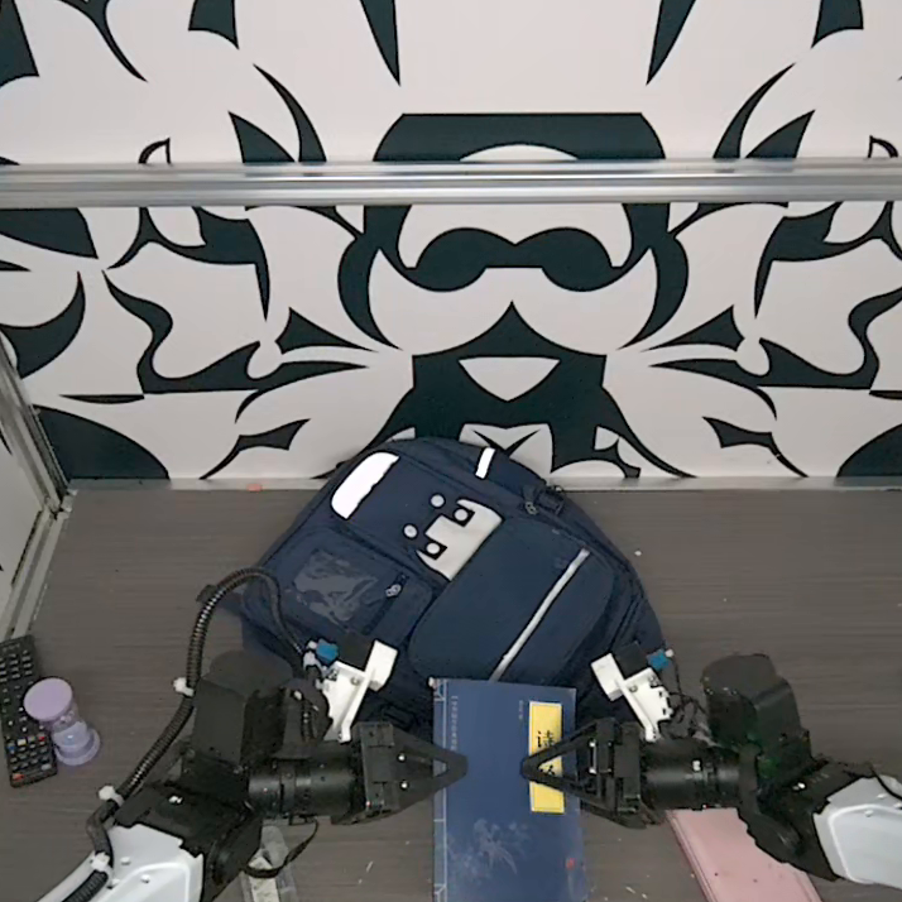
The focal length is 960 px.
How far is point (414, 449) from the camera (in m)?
1.201
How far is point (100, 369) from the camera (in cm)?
114.4
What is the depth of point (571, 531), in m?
1.120
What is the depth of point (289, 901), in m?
0.890
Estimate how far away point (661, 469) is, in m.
1.282
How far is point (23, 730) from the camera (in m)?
0.994
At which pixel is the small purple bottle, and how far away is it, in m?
(49, 700), 0.923 m
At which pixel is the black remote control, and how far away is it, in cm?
(28, 743), 98.4 cm
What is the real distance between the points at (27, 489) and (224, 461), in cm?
25.7
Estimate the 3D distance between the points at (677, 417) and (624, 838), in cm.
55.6
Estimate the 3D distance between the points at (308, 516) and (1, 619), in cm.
40.8
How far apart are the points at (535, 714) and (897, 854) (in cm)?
31.0
